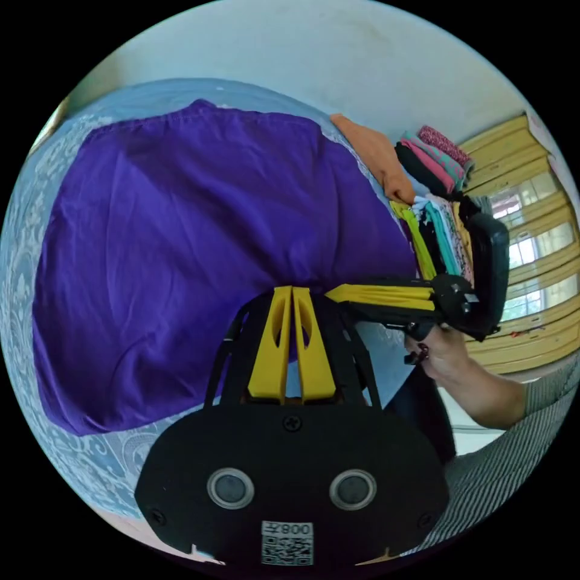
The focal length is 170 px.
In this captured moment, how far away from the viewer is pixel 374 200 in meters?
0.41

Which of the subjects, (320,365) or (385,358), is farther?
(385,358)

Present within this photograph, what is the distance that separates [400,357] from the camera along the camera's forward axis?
35.2 cm

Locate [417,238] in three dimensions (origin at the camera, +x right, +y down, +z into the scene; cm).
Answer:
(48.1, -21.8, 52.4)

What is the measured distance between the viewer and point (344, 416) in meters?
0.05

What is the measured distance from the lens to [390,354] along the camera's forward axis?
13.18 inches

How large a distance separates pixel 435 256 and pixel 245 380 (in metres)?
0.74

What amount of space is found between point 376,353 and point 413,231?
514 mm

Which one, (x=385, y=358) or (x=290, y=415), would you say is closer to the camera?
(x=290, y=415)

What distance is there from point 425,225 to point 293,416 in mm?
765

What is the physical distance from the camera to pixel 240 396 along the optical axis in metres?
0.06

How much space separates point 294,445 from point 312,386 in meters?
0.03

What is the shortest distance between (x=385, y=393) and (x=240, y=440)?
1.276ft

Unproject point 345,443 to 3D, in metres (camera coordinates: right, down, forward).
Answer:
(0.017, 0.047, 0.040)

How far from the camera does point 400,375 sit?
13.54 inches

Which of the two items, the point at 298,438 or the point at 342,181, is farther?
the point at 342,181

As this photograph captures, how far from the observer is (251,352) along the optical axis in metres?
0.08

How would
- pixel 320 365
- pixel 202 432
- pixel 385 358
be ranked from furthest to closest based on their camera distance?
pixel 385 358 > pixel 320 365 > pixel 202 432

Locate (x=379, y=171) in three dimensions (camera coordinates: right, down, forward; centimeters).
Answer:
(35.2, -49.4, 52.1)

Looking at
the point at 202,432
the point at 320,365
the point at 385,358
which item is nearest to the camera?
the point at 202,432

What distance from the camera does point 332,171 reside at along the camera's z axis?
0.33 meters

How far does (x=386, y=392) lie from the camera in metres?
0.31

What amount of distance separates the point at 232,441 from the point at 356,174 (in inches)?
22.38
